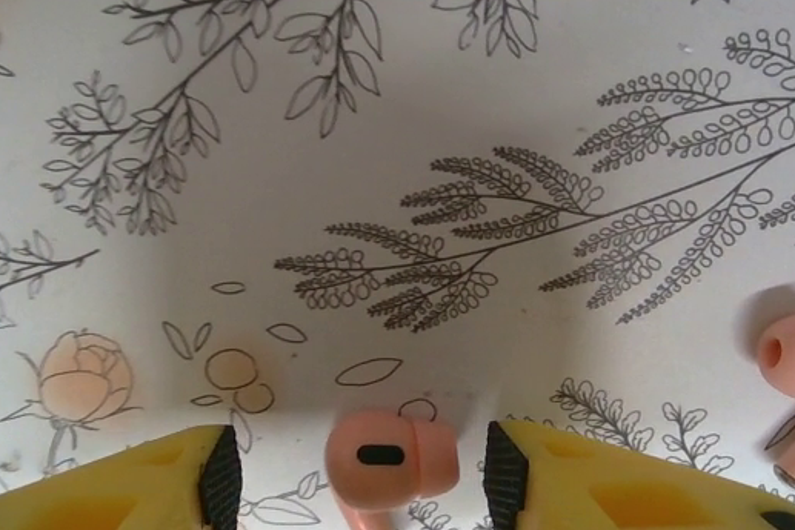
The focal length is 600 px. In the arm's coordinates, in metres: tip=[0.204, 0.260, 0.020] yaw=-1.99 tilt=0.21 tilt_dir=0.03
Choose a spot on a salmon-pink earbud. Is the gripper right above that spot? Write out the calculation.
Salmon-pink earbud: at (383, 460)
Spot straight below the gripper: (364, 450)
Offset right in the picture ≈ 0.002 m
Offset up in the picture ≈ 0.000 m
Picture right, in the arm's axes = (cos(yaw), sin(yaw)) = (cos(-1.99), sin(-1.99)) = (-0.407, -0.913)
Picture up, in the arm's axes = (-sin(yaw), cos(yaw)) = (0.913, -0.407)
Move = offset right · picture right + offset up · picture up = 0.002 · (-0.407, -0.913) + 0.000 · (0.913, -0.407) = (-0.001, -0.002) m
New position = tip + move = (0.204, 0.260) + (-0.001, -0.002) = (0.203, 0.258) m
Length of the move = √((-0.001)² + (-0.002)²) = 0.002 m
Lined up (within 0.02 m)? 0.002 < 0.02, so yes
